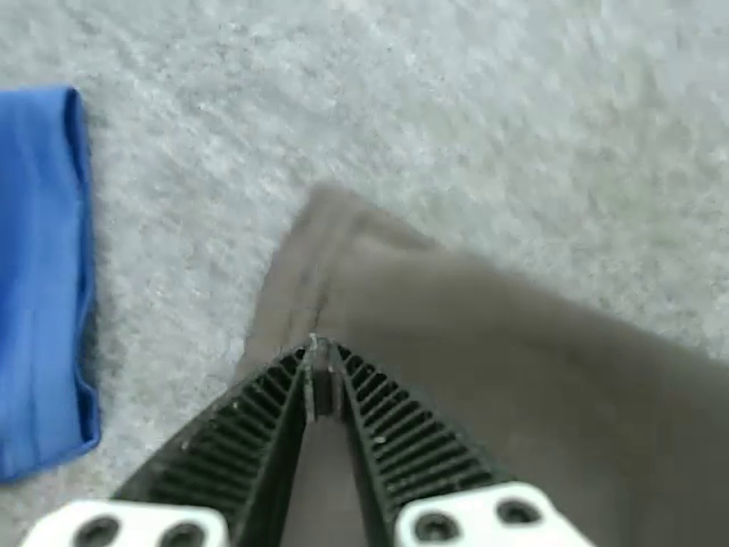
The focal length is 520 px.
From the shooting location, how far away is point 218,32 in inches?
6.03

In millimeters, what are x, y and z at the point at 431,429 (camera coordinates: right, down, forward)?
(14, 29, 95)

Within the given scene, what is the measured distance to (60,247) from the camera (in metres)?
0.144

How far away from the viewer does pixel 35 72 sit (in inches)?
5.98

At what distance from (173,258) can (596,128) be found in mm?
131

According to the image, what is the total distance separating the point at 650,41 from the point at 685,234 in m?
0.059

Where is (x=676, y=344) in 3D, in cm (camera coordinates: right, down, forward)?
(9.5, 2.2, 15.4)

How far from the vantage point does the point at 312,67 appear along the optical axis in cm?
15.4

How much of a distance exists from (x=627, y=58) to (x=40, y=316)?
0.183 meters

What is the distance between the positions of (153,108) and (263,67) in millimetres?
34

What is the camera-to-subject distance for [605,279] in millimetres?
156

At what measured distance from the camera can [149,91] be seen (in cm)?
15.3

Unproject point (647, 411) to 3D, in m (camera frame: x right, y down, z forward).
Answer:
(0.083, 0.040, 0.146)

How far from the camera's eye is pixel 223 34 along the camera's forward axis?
15.3 centimetres

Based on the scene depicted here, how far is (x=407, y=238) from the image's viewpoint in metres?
0.153

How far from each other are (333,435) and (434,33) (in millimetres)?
120

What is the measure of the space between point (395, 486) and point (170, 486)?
0.116 feet

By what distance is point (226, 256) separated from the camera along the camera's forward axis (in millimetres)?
153
